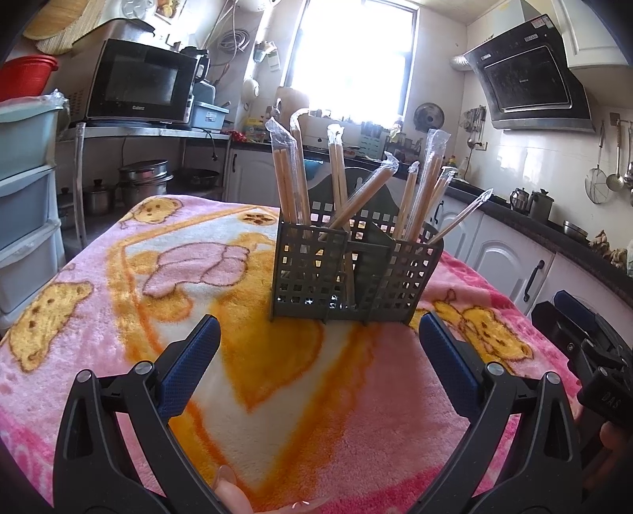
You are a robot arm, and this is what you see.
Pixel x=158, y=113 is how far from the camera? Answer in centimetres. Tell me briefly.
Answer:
About 59.3 centimeters from the camera.
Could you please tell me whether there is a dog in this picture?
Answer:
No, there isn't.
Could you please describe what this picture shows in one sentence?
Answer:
A two-fingered gripper faces a dark lattice basket holding plastic-wrapped wooden sticks on a pink bear-patterned blanket in a kitchen.
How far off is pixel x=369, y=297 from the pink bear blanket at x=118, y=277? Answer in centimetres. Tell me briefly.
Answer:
That's roughly 31.6 centimeters.
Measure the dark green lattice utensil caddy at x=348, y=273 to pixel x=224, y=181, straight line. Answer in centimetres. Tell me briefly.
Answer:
Estimated: 151.3 centimeters.
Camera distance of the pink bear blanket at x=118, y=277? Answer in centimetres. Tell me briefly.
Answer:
I'd say 23.9 centimeters.
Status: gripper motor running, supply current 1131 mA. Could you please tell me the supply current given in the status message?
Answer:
1131 mA
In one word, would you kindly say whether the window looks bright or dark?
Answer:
Bright
